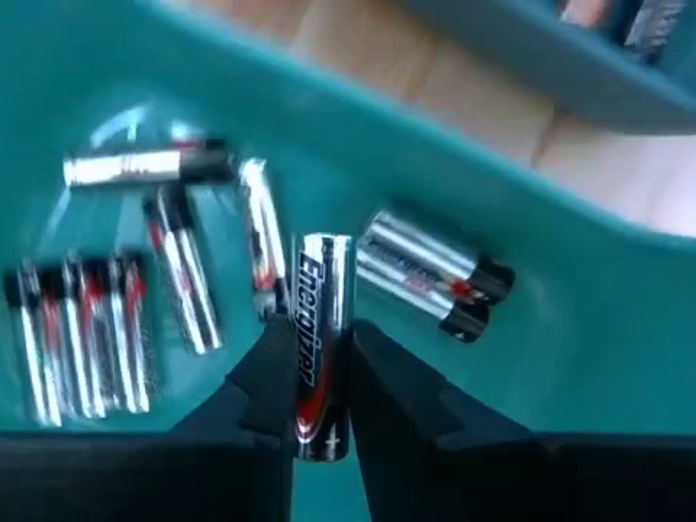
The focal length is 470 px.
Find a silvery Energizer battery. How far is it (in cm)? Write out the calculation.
Position in the image: (325, 253)
Endpoints: (324, 235), (324, 460)
Size in pixels = 460 - 235 = 225 px
Real size: about 4.6 cm
Depth = focal length * real size / size in pixels = 470 * 4.6 / 225 = 9.6 cm
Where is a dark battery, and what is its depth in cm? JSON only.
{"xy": [41, 384], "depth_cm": 14.6}
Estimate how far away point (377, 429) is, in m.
0.08
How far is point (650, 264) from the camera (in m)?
0.11
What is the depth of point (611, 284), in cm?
12.8
